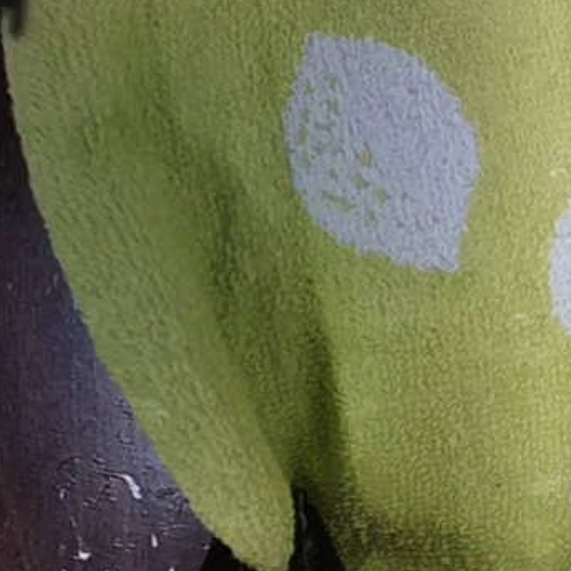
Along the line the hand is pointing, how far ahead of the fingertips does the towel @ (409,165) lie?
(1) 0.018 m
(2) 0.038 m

1

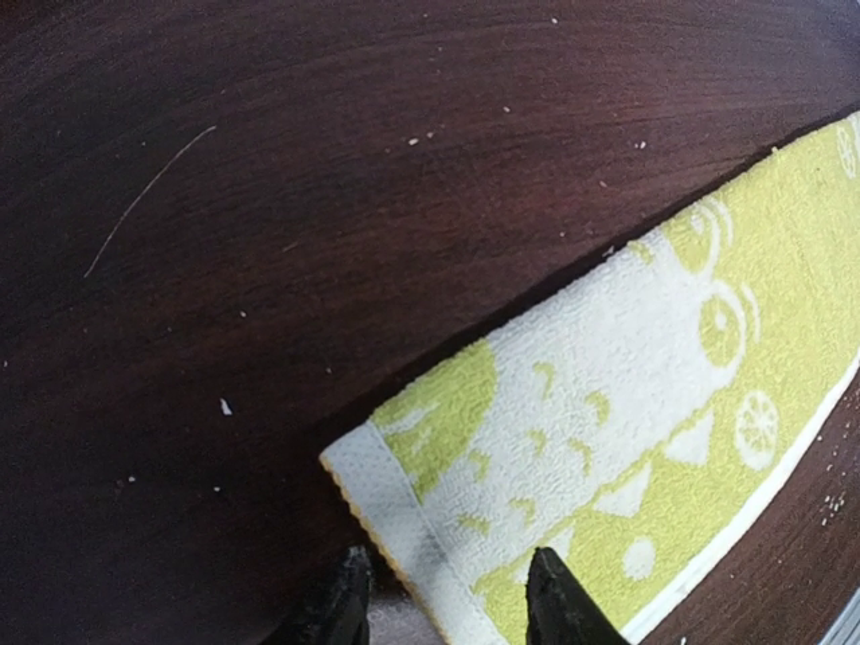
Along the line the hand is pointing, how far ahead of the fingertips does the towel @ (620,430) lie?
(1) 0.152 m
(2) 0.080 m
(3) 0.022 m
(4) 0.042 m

4

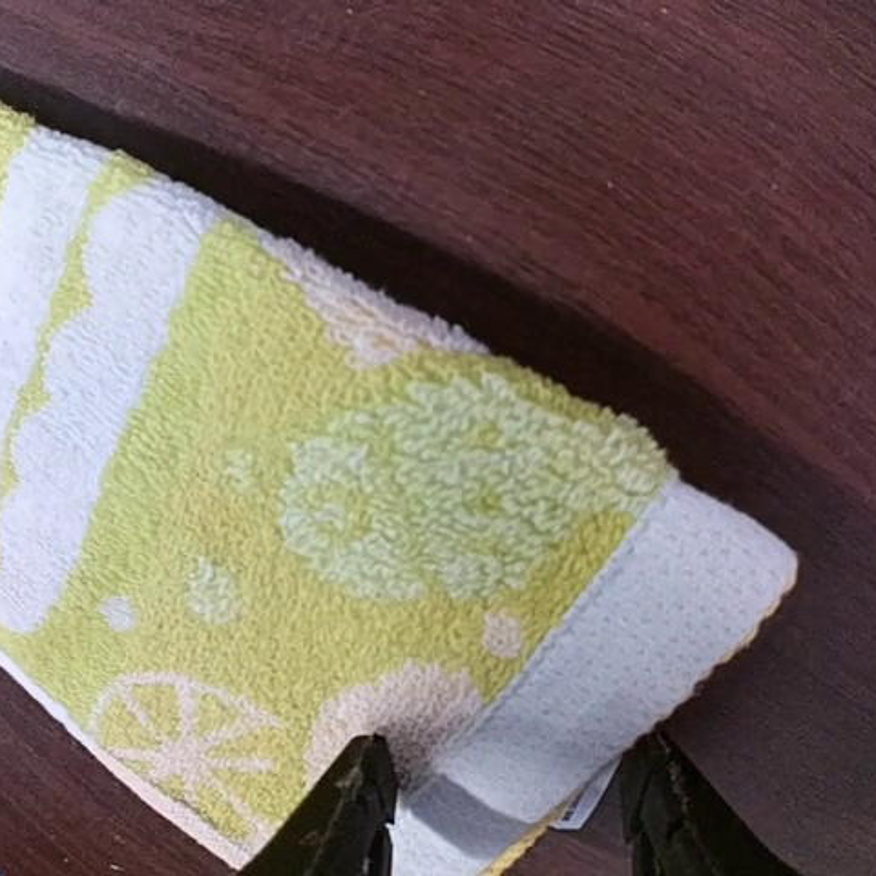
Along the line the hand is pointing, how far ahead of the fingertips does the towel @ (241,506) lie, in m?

0.010 m.

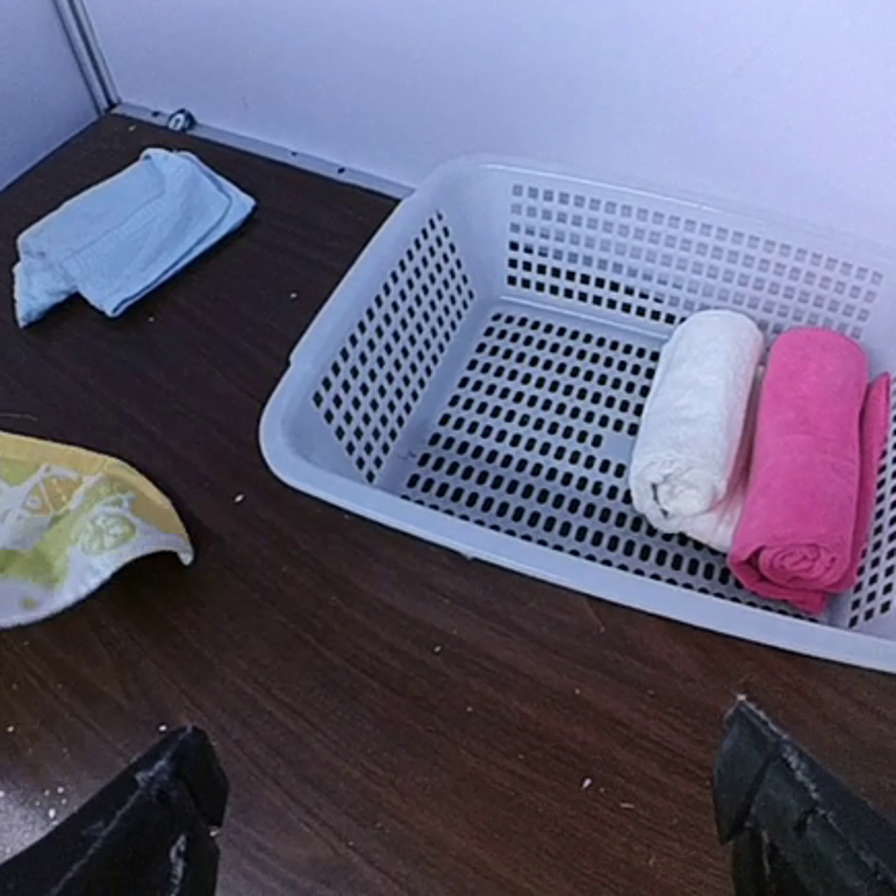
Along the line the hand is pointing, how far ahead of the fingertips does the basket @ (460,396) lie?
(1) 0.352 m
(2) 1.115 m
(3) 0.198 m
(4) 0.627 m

1

